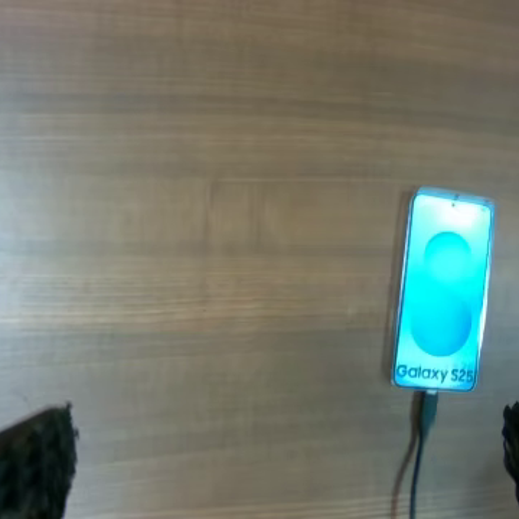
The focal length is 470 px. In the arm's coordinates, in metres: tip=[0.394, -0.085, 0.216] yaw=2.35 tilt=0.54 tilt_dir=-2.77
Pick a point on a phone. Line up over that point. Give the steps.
Phone: pixel (450, 216)
Spot straight below the gripper: (219, 322)
Error right in the picture ≈ 0.171 m
Error up in the picture ≈ 0.077 m
Picture right, in the arm's axes = (cos(yaw), sin(yaw)) = (cos(2.35), sin(2.35)) = (-0.703, 0.711)
Picture up, in the arm's axes = (-sin(yaw), cos(yaw)) = (-0.711, -0.703)
Move = error right · picture right + error up · picture up = 0.171 · (-0.703, 0.711) + 0.077 · (-0.711, -0.703) = (-0.175, 0.067) m
New position = tip + move = (0.394, -0.085) + (-0.175, 0.067) = (0.219, -0.018) m
Length of the move = √((-0.175)² + 0.067²) = 0.187 m
Lined up already (within 0.02 m)? 0.187 ≥ 0.02, so no
